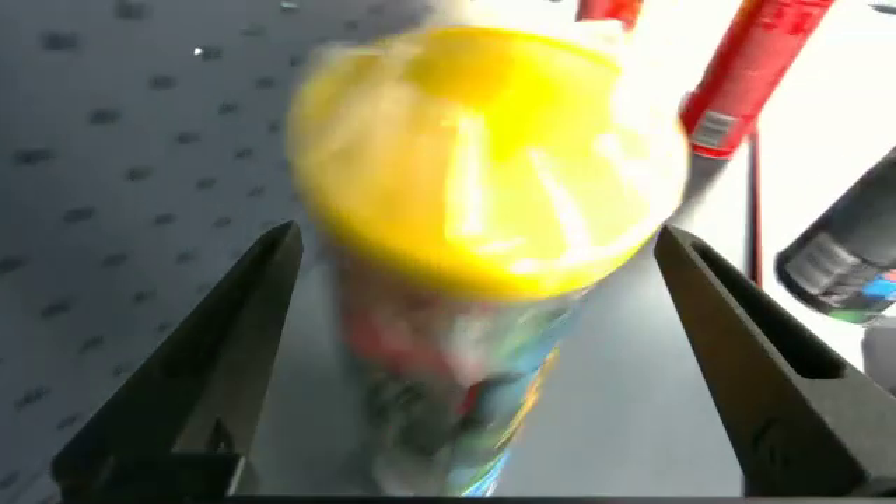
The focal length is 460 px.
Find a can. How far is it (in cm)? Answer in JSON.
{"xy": [773, 25], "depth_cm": 32.0}
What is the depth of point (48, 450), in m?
0.177
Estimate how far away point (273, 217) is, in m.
0.255
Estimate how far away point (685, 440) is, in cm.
24.3
